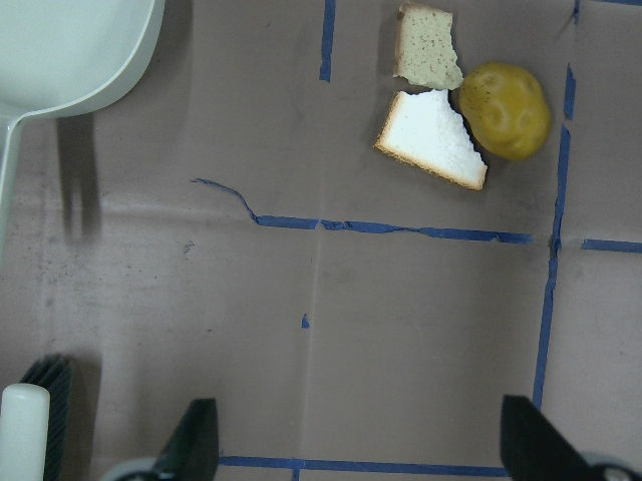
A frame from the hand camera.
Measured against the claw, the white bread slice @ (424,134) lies right.
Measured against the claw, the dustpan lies left.
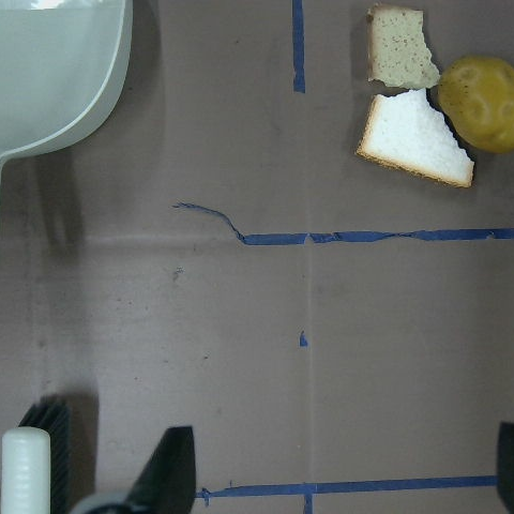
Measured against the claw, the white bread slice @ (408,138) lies right.
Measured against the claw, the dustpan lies left.
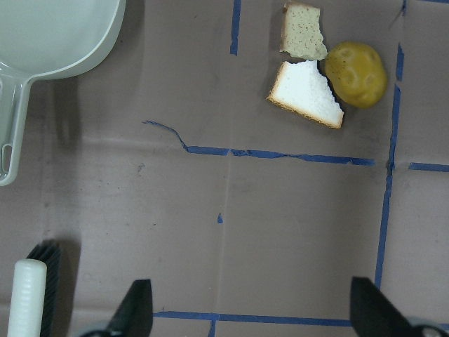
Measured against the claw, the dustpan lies left.
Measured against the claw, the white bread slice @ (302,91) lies right.
